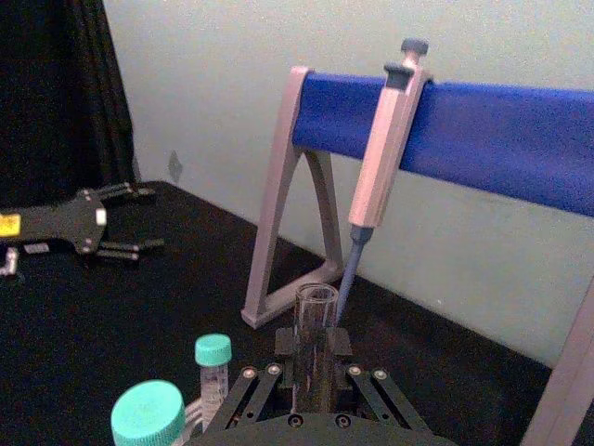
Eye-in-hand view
From where the picture was taken, the point at x=154, y=195 is about 38.8 centimetres away.
From where the picture was taken, the point at x=500, y=60 is about 32.0 centimetres away.
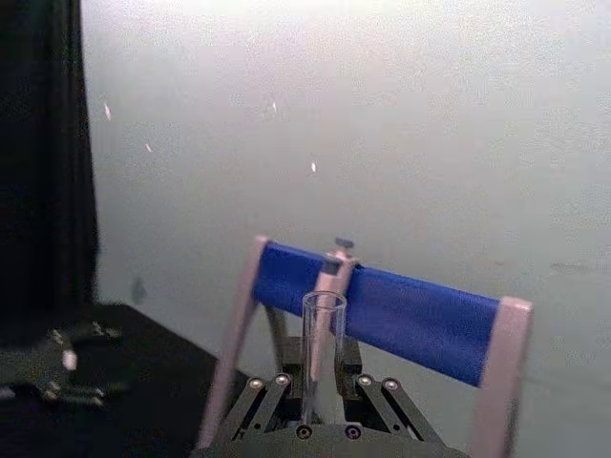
From where the picture was taken, the point at x=520, y=262 is about 37.1 centimetres away.
From where the picture was taken, the point at x=96, y=376 is about 60.6 centimetres away.
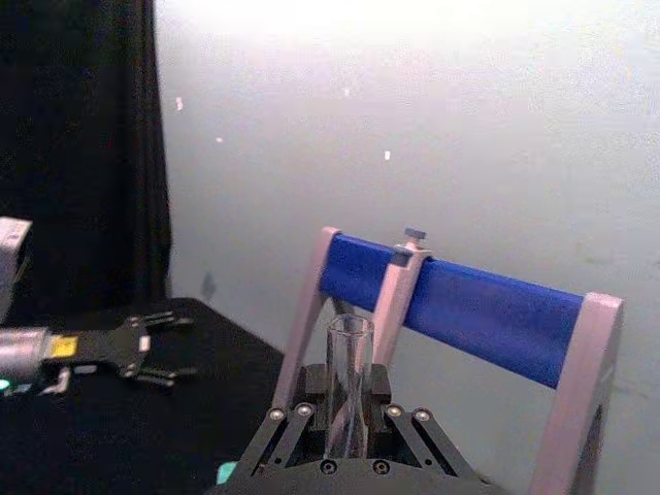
From where the picture was taken, the point at x=631, y=408 is about 35.9 centimetres away.
From where the picture was taken, the point at x=28, y=404 is about 54.2 centimetres away.
